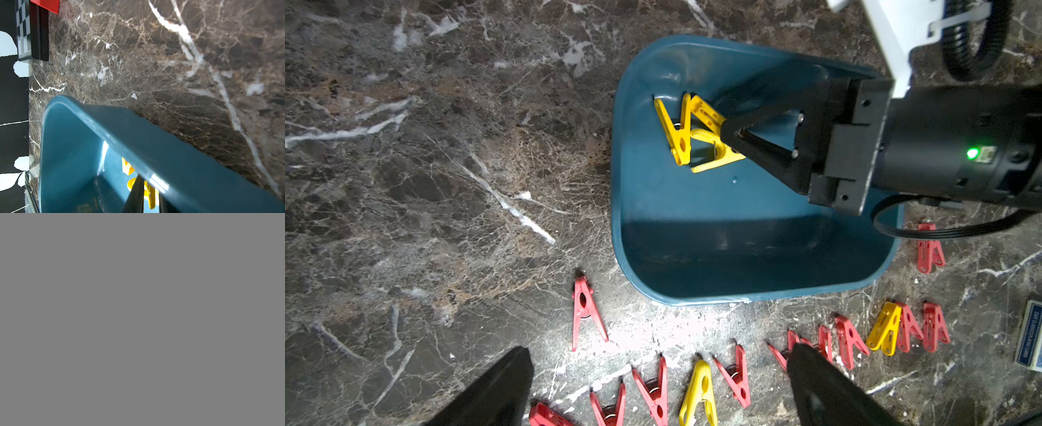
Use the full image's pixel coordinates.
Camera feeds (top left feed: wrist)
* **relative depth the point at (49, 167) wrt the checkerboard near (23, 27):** -168mm
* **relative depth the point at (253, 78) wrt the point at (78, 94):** -143mm
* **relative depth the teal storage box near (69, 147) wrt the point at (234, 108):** 58mm
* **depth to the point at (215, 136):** 85mm
